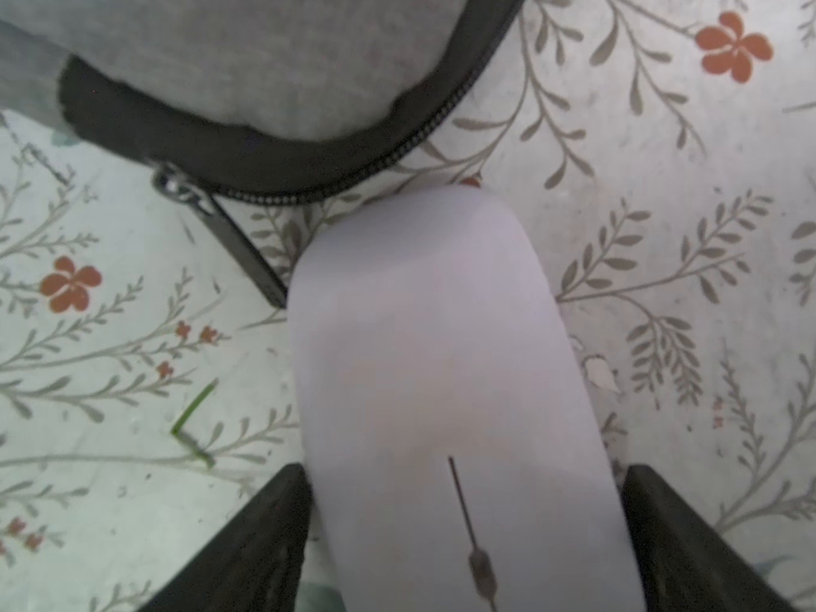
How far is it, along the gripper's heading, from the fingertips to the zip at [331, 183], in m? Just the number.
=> 0.012
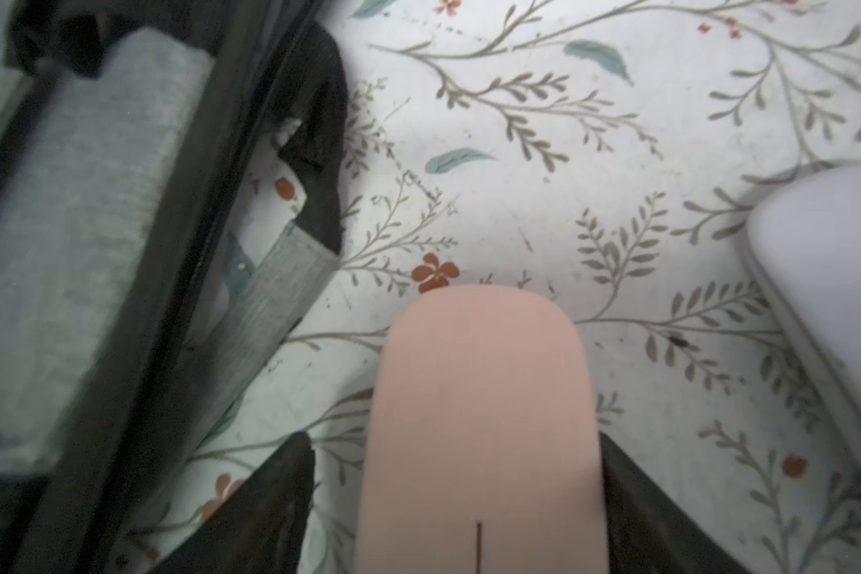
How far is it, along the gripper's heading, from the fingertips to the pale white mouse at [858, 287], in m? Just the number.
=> 0.018
